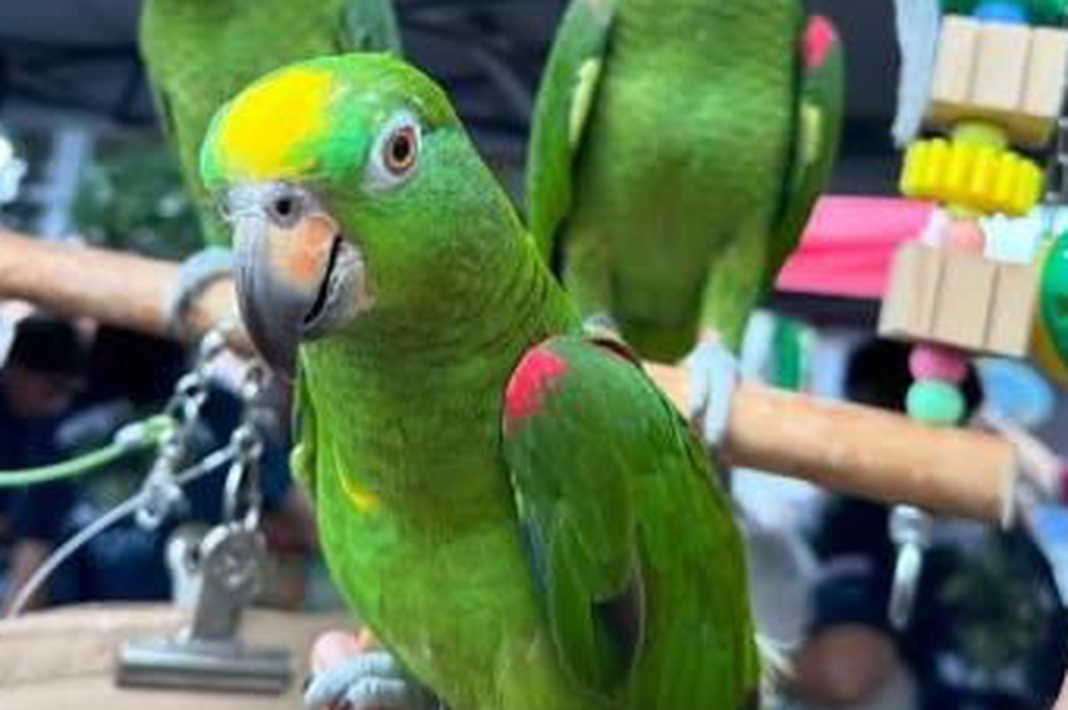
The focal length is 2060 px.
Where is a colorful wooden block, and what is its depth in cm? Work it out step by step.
Pixel: (959, 300)
Endpoints: (887, 287), (1035, 312)
Apparent size = sqrt((1035 - 887)^2 + (312 - 287)^2) = 150 px
True size ≈ 4.1 cm
Distance = focal length * true size / apparent size = 2060 * 4.1 / 150 = 56.3 cm
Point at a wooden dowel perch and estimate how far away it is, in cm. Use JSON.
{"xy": [146, 293], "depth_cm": 67.5}
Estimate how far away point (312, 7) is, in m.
0.778
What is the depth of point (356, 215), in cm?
44.5
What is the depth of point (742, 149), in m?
0.689
